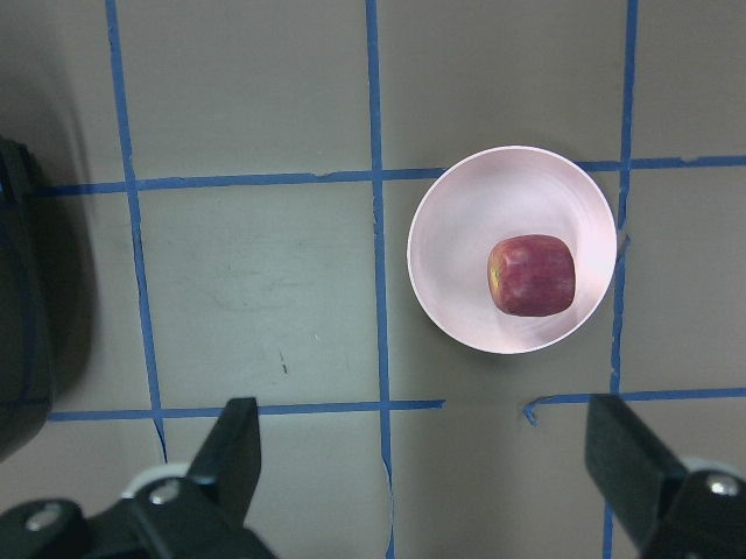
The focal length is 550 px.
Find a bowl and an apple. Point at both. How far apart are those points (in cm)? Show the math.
Bowl: pixel (511, 191), depth ≈ 52.1 cm
Apple: pixel (529, 267), depth ≈ 46.2 cm
Offset in the image plane ≈ 7.4 cm
Depth offset = 52.1 − 46.2 = 5.9 cm
Straight-line distance = √(offset in the image plane² + depth offset²) = √(7.4² + 5.9²) = 9.5 cm
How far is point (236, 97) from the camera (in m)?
0.51
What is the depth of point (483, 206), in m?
0.52
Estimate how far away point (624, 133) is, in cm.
51.6
